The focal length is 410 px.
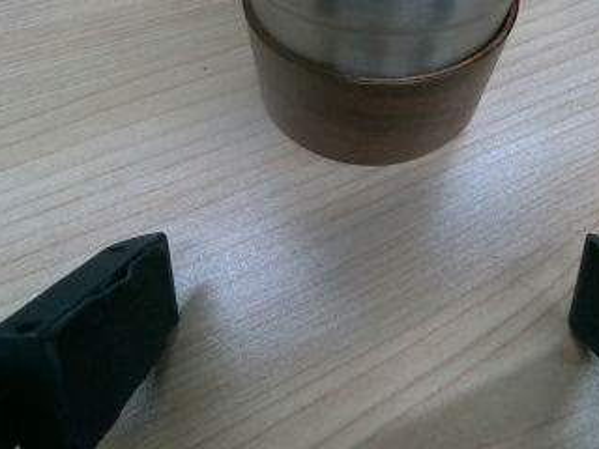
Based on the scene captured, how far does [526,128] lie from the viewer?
0.386ft

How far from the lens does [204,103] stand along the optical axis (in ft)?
0.425

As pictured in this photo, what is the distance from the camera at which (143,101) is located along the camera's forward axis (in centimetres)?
13.1

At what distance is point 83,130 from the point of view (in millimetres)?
128

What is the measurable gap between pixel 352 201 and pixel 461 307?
0.129 feet

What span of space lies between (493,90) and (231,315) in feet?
0.342

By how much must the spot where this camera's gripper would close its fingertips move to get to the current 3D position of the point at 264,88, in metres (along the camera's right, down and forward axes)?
(-0.028, -0.045, 0.001)

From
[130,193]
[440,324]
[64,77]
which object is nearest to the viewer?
[440,324]

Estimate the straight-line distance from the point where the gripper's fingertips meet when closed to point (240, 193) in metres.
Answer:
0.038

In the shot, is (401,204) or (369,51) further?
(401,204)

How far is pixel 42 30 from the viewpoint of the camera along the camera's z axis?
14.9 cm

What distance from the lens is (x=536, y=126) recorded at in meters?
0.118

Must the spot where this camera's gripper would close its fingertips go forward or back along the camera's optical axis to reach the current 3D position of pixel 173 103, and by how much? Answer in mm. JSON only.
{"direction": "forward", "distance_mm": 18}

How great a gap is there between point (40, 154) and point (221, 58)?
62 mm

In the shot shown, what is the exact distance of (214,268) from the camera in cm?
10.5

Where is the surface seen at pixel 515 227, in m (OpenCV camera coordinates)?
(0.058, 0.001, 0.104)

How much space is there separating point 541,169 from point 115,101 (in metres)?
0.131

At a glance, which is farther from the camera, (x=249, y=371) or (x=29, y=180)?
(x=29, y=180)

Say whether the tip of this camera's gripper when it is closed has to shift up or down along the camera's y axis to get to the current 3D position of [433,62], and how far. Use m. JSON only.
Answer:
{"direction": "up", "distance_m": 0.042}

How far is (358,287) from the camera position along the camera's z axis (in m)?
0.100

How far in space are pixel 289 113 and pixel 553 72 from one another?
3.55 inches

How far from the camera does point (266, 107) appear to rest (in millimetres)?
123

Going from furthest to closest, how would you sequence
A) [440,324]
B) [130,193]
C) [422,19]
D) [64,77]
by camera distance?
[64,77], [130,193], [440,324], [422,19]

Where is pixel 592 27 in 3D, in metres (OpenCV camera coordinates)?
(0.104, -0.070, 0.135)

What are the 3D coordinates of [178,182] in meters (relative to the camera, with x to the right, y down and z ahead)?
(-0.034, -0.012, 0.117)

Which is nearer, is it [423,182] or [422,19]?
[422,19]
